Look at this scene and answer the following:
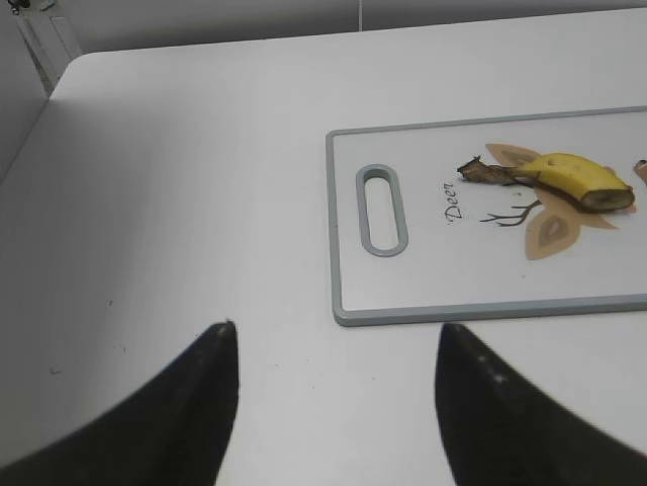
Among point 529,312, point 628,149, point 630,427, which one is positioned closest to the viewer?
point 630,427

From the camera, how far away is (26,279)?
16.81 inches

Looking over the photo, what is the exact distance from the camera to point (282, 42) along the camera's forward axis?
64.3 cm

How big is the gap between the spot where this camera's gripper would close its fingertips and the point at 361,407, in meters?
0.234

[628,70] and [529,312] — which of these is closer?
[529,312]

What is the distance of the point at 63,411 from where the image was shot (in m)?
0.349

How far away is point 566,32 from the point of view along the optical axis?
606 millimetres

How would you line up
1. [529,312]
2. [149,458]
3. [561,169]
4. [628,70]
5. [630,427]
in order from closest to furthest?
[149,458]
[630,427]
[529,312]
[561,169]
[628,70]

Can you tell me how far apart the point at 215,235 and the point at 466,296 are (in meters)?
0.220

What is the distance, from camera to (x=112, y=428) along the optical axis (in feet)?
0.244

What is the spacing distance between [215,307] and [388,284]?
0.454 feet

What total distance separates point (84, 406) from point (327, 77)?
1.375 feet

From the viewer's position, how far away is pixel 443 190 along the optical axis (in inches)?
17.82

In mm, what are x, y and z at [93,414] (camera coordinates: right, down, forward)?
(-161, 129, 347)

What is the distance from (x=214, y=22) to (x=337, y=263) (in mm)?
423

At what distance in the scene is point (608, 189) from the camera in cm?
40.3

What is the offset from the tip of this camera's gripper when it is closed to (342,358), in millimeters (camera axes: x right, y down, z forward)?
(9, 62, 238)

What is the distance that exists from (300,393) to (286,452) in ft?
0.126

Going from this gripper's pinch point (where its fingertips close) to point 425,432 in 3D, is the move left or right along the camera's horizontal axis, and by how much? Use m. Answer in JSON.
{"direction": "right", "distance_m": 0.062}

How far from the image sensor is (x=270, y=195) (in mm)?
469

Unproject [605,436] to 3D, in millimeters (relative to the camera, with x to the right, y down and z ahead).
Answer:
(41, 31, 74)

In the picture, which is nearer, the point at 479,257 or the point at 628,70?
the point at 479,257

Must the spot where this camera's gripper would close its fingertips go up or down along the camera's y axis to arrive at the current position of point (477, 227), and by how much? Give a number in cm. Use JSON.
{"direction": "up", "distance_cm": 3.3}

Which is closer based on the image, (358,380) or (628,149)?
(358,380)

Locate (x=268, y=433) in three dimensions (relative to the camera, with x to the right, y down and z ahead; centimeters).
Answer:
(-3.8, 13.6, 32.9)

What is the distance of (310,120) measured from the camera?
0.535 metres

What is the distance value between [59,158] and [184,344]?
0.283 metres
